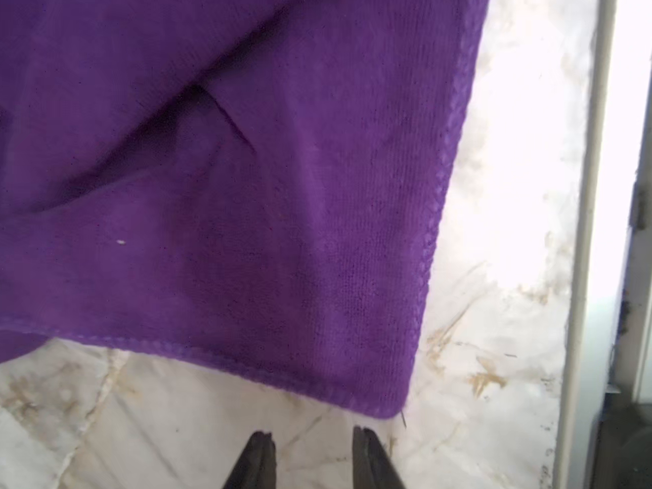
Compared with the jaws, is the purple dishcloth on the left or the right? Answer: left
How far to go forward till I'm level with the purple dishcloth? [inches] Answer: approx. 1.9in
